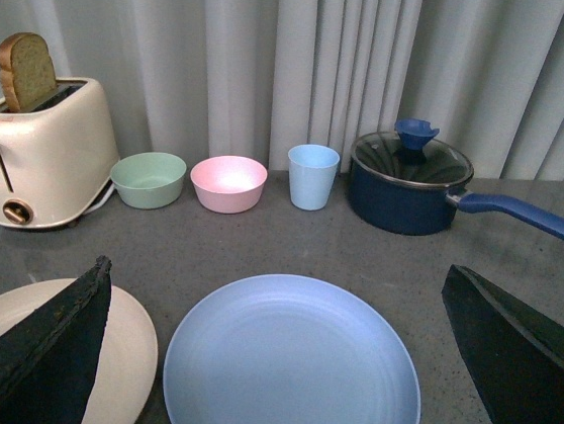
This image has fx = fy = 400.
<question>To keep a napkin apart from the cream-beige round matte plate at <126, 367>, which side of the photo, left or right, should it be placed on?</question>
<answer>right</answer>
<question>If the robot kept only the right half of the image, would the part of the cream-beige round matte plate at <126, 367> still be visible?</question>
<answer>no</answer>
